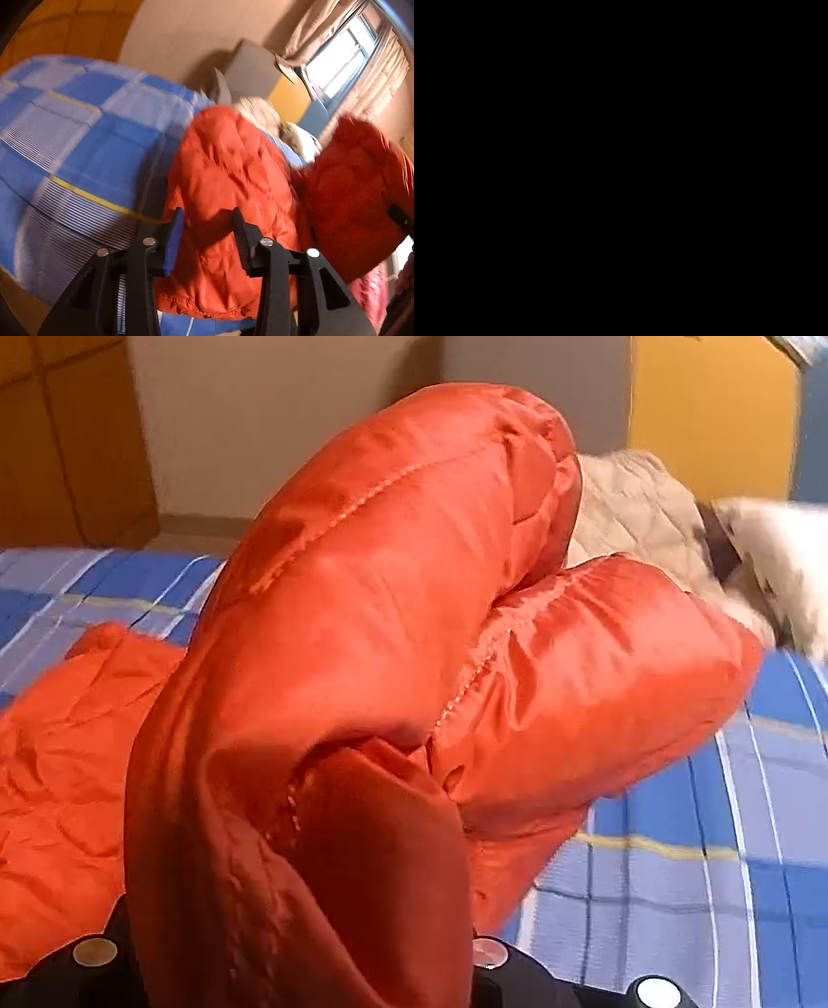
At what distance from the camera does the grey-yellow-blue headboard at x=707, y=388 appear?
roughly 37.8 in
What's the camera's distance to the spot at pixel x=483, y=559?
roughly 4.0 in
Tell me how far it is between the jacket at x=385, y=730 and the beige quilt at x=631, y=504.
roughly 38.8 in
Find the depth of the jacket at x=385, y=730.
roughly 3.0 in
